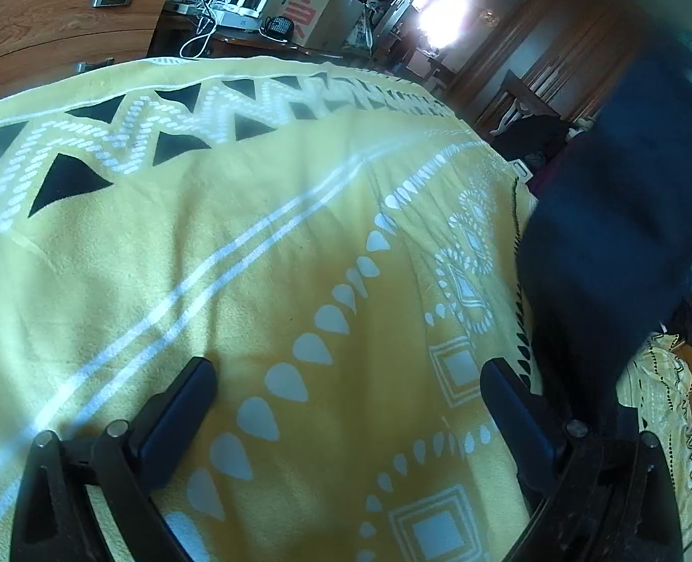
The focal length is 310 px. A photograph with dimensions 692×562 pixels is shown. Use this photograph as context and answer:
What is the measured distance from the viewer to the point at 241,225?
14.2 centimetres

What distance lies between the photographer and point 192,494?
69 mm

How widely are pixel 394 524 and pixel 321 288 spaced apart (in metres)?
0.111

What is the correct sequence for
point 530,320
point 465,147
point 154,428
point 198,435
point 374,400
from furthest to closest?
point 465,147 > point 530,320 > point 374,400 > point 198,435 > point 154,428

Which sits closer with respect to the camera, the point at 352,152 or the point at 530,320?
the point at 352,152

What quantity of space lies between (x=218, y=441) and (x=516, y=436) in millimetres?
92

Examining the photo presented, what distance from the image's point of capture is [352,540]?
0.083 meters

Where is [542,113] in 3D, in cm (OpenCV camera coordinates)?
(109.6, -93.5, 129.8)

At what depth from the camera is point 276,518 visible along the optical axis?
78 mm

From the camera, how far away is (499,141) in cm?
129.1

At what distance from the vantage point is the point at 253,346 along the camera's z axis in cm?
11.2

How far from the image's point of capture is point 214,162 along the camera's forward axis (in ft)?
0.513

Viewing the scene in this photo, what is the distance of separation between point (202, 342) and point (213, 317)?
1.1 cm

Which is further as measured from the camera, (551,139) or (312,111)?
(551,139)

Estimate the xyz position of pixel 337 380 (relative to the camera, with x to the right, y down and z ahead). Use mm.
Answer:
(-4, 41, 123)

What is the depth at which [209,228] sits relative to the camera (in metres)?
0.129

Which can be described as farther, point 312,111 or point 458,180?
point 458,180

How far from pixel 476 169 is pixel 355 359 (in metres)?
0.539

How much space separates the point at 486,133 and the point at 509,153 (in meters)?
0.230

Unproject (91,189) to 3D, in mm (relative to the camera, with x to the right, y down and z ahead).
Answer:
(-111, -40, 98)

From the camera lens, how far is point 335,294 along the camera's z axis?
0.151 metres

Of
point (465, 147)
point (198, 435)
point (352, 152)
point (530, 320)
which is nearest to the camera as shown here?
point (198, 435)

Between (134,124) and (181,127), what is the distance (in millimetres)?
33
